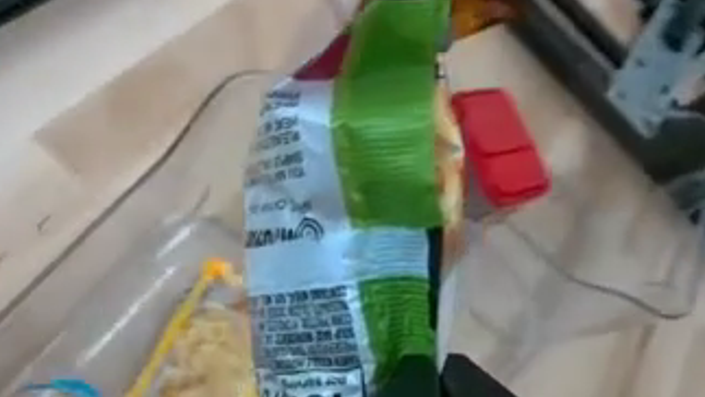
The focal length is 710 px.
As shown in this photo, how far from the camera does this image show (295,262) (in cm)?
11.1

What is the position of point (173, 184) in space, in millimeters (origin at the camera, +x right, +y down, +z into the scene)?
(-93, -7, 372)

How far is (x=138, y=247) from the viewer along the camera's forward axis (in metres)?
0.35

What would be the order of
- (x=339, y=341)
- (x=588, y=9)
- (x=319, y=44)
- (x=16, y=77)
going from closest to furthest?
(x=339, y=341) < (x=16, y=77) < (x=319, y=44) < (x=588, y=9)

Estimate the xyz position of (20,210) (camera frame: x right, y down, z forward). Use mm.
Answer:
(-153, 6, 329)

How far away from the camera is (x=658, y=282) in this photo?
521mm

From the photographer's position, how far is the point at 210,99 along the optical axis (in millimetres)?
406

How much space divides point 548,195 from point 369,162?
42.0cm

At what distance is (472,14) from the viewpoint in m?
0.39

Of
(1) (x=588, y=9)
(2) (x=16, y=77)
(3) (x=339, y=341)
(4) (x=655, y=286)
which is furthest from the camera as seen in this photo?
(1) (x=588, y=9)

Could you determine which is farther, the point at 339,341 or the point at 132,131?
the point at 132,131

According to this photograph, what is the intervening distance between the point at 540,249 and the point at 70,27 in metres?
0.32

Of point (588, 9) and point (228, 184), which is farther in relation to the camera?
point (588, 9)

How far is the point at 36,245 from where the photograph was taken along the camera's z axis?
0.33 metres

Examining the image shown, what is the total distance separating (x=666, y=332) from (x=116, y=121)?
15.70 inches

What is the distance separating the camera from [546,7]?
57.8 cm

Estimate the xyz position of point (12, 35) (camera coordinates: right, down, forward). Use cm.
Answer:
(-17.1, -8.1, 36.7)

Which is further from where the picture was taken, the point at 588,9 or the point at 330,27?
the point at 588,9

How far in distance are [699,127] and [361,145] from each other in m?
0.50

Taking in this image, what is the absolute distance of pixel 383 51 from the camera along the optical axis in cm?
11.9

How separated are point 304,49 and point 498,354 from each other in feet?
0.74

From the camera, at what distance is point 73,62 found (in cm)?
37.7
